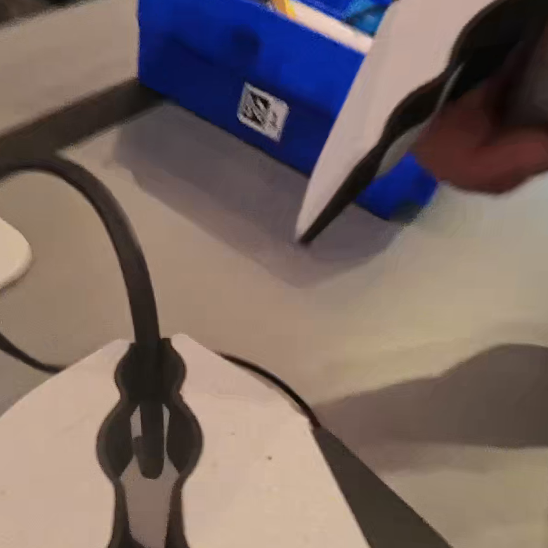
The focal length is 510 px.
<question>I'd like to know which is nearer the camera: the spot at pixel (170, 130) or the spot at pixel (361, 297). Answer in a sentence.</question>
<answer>For the spot at pixel (170, 130) versus the spot at pixel (361, 297), closer to the camera is the spot at pixel (361, 297).</answer>
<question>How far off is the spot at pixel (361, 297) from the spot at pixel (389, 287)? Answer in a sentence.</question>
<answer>In the real scene, the spot at pixel (389, 287) and the spot at pixel (361, 297) are separated by 2.9 centimetres, point to point.</answer>
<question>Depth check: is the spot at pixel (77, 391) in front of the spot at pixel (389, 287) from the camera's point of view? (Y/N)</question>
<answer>Y.</answer>
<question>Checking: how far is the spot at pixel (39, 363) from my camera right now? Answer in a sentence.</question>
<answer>From where the picture was taken, the spot at pixel (39, 363) is about 25.1 centimetres away.</answer>
